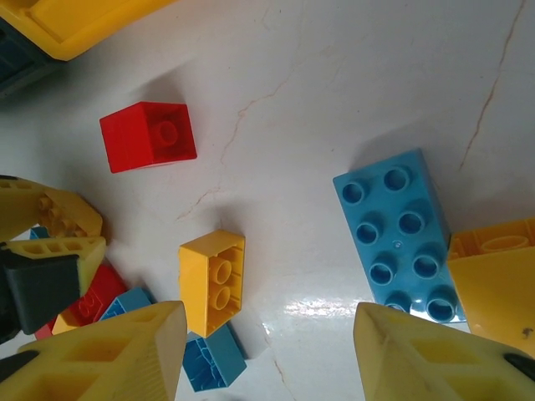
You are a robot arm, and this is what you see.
<question>how far till the fingertips are even with the yellow container at x=65, y=28
(Unit: cm) Just the number.</question>
<answer>12.6</answer>
<question>Quick one: lateral offset from the jaws to the blue brick at x=135, y=300? (Unit: cm) Just the number. Positive means right.</question>
<answer>-9.4</answer>
<question>What's the lateral misalignment of the blue lego at x=393, y=210 relative to the jaws? (Unit: cm) Just the number. Positive means right.</question>
<answer>4.4</answer>
<question>How should I move — left/right, up/down — so the gripper aims at the red lego at x=147, y=134? (Unit: cm) Just the number. Positive means right and down.</question>
<answer>[-6.1, -2.9]</answer>
